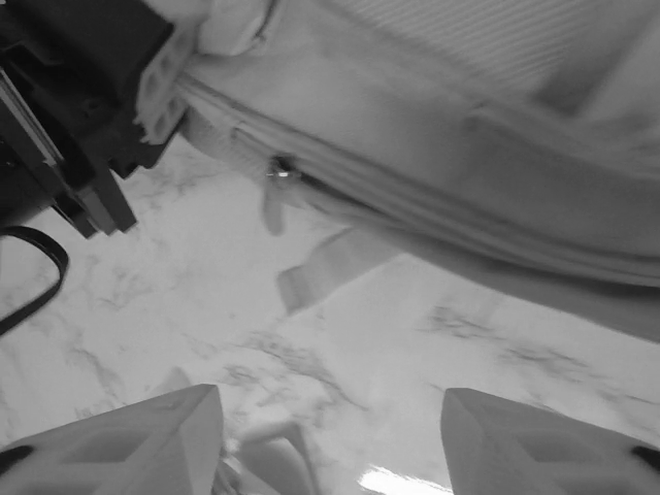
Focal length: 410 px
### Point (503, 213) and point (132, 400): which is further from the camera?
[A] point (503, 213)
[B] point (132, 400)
B

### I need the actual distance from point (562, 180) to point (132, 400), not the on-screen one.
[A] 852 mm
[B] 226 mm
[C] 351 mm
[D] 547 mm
C

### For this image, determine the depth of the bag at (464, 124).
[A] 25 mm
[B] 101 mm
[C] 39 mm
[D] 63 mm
B

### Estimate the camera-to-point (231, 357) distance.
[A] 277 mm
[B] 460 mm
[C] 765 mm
A

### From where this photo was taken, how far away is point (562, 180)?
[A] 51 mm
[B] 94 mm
B

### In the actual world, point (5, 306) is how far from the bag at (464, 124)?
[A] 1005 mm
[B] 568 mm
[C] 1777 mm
B

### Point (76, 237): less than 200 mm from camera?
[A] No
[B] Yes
A

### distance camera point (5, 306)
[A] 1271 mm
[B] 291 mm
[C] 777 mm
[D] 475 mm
D

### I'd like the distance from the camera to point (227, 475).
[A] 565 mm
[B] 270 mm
B

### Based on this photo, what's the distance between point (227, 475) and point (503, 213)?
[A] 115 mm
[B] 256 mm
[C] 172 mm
B

